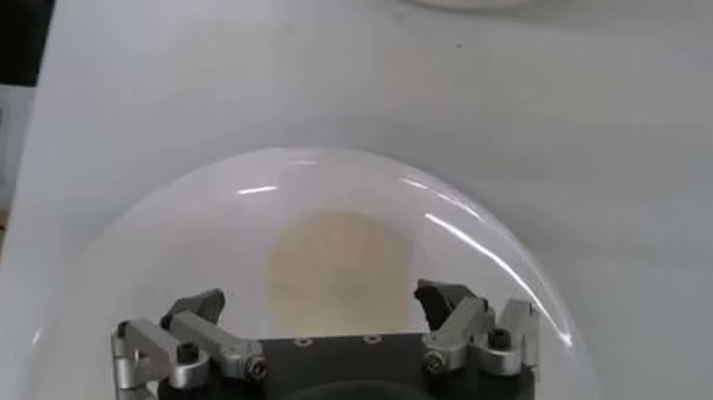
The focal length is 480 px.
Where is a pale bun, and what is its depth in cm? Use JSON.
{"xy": [336, 272], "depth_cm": 28.1}
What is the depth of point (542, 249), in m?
0.294
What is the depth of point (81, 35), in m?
0.313
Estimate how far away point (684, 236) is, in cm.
29.7
